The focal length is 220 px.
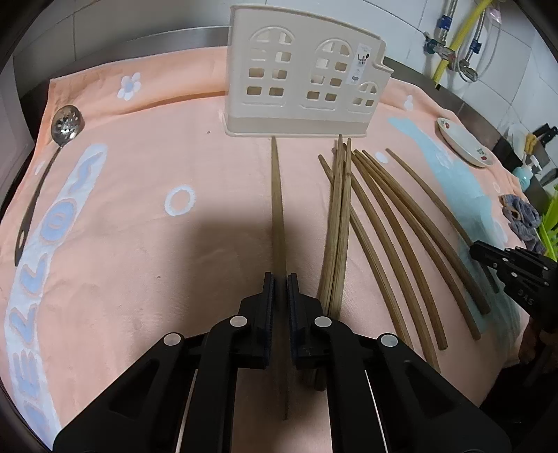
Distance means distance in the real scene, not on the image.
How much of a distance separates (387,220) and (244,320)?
0.509 ft

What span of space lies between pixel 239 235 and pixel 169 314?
0.07 meters

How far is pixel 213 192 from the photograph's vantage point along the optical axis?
162 millimetres

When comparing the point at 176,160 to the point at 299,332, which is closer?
the point at 299,332

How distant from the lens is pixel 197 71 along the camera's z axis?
235mm

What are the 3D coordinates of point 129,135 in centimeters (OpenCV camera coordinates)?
(-18.3, -10.8, 19.4)

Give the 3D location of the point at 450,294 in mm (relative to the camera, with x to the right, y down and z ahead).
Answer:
(152, 62, 141)

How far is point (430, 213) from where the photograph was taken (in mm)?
198

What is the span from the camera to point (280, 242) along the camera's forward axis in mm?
146

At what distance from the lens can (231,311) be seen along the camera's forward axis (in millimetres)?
114

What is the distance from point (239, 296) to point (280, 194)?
0.09 m

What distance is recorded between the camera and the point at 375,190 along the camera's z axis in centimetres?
19.4

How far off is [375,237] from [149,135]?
25.8 centimetres

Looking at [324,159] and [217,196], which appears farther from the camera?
[324,159]

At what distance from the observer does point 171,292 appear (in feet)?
0.37

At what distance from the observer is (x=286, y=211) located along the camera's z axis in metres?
0.16
